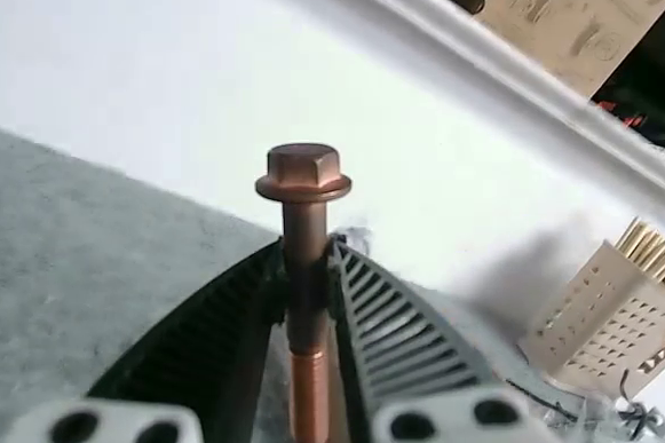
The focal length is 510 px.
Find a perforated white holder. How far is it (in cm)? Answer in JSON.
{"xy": [612, 323], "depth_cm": 53.6}
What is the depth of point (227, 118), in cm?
45.5
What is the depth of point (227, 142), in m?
0.47
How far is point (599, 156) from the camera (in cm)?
57.8
